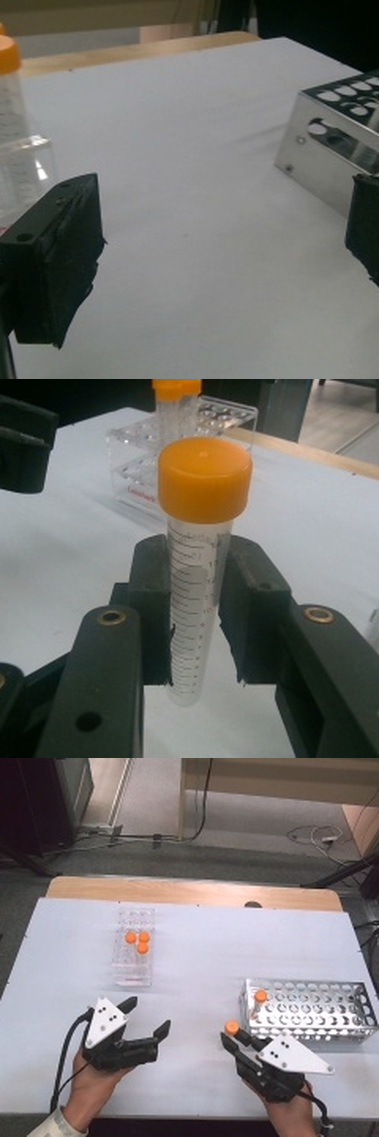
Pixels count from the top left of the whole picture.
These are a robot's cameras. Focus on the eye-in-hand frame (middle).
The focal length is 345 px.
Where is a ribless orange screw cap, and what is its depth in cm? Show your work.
Position in the image: (204, 478)
Edges: (158, 480), (250, 480)
Apparent size = 250 - 158 = 92 px
True size ≈ 1.7 cm
Depth = focal length · true size / apparent size = 345 · 1.7 / 92 = 6.4 cm
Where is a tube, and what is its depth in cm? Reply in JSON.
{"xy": [195, 593], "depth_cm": 8.4}
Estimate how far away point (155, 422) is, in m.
0.354
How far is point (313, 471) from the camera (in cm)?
42.6
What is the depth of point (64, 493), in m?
0.380
